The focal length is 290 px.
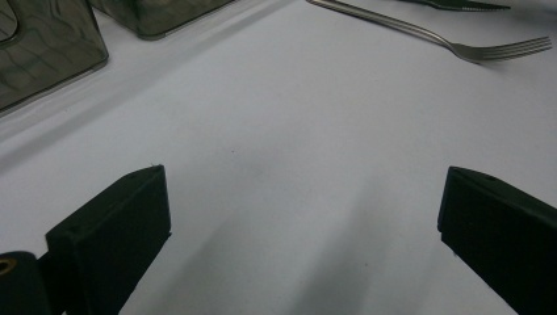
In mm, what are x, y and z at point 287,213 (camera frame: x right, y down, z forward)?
(4, 25, 131)

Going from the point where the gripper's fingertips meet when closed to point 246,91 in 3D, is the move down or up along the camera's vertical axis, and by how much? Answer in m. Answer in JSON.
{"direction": "up", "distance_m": 0.048}

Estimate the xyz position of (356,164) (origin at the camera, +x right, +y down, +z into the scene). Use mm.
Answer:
(42, 4, 153)

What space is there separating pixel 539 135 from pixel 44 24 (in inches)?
11.59

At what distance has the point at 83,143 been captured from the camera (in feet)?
0.447

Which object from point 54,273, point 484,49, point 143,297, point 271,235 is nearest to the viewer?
point 54,273

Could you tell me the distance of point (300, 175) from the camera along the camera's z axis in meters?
0.144

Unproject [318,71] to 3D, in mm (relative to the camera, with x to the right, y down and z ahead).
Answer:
(27, -59, 195)

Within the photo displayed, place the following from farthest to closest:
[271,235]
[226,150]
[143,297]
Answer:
1. [226,150]
2. [271,235]
3. [143,297]

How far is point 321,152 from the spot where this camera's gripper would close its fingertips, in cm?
4.4

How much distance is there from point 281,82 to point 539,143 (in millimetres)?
173

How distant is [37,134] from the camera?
135mm

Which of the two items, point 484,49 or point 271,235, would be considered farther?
point 484,49

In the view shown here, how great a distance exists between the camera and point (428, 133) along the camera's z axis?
17.6 cm

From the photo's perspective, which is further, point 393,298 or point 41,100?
point 41,100

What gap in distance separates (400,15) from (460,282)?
236mm

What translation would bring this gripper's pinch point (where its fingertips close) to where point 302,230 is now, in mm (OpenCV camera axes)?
(1, 25, 13)

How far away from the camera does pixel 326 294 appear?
0.369ft

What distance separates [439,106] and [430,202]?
0.081m

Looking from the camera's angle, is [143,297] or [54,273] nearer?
[54,273]

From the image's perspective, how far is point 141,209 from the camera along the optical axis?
0.243ft

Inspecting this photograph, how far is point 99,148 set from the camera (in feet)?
0.445

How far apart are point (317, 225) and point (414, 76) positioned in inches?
5.72

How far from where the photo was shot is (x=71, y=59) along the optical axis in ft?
0.499

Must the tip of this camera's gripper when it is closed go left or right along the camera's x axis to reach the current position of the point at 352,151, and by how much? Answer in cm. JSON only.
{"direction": "right", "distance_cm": 3.1}

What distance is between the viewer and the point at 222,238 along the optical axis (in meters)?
0.120

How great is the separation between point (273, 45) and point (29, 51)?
0.454 feet
